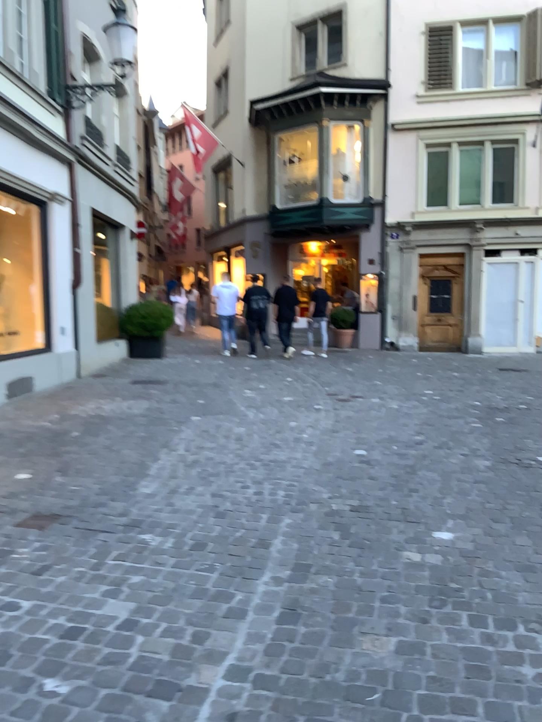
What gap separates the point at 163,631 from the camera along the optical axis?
2223 mm

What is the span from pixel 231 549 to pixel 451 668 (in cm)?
122

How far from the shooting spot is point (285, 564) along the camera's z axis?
277cm

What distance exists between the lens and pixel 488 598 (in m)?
2.41

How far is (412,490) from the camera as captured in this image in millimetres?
3740

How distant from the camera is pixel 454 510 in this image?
3.38 m

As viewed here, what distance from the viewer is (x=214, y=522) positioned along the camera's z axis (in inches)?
129

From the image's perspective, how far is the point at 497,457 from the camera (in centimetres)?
445

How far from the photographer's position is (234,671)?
6.60 feet

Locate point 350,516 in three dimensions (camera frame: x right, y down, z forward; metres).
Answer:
(0.44, 0.91, 3.34)

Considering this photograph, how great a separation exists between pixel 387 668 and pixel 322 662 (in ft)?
0.71

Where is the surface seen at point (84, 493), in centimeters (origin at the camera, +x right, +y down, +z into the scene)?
(-112, 85, 366)

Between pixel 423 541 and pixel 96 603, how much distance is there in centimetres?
156

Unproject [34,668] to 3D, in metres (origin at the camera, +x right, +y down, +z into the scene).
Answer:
(-0.78, 1.05, 2.00)

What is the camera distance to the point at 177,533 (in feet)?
10.2
